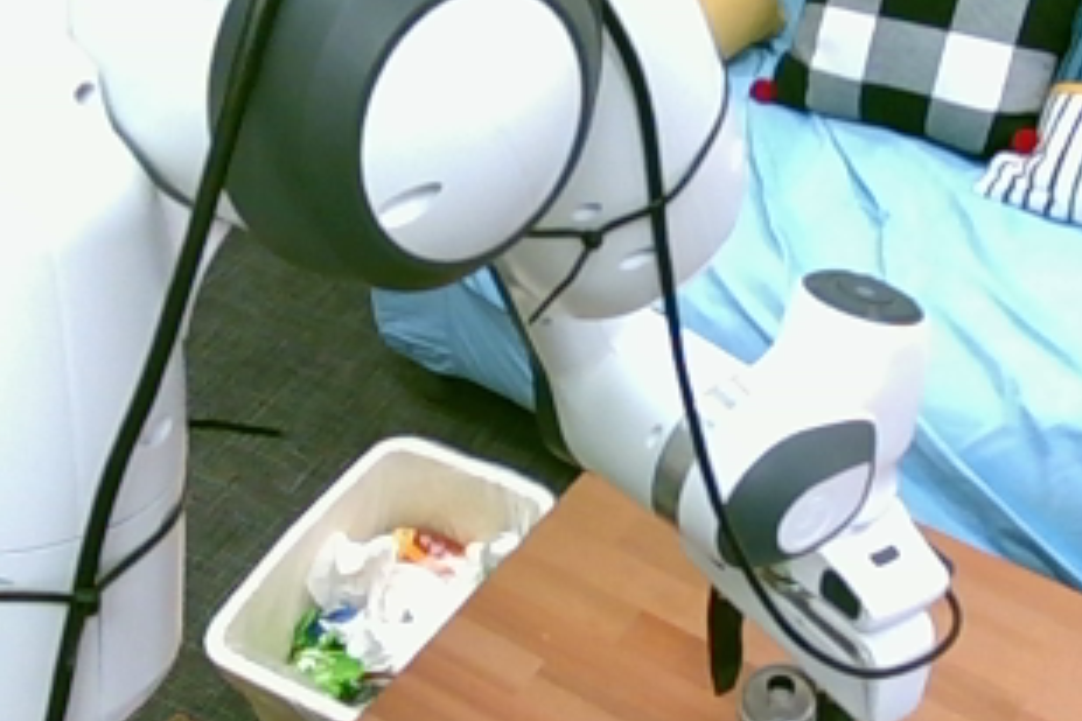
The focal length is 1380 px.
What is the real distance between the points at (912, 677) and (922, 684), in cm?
1.6
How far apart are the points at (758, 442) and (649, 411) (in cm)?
6.4
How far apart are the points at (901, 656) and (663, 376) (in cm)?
22.1
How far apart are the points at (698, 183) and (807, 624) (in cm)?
41.1
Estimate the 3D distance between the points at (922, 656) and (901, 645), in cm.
2.1
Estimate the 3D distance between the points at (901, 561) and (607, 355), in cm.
21.2
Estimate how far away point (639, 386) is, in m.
0.722
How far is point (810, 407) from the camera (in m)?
0.699
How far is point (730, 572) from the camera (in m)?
0.901
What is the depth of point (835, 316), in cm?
71.3
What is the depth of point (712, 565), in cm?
91.6
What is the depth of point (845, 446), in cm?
70.2
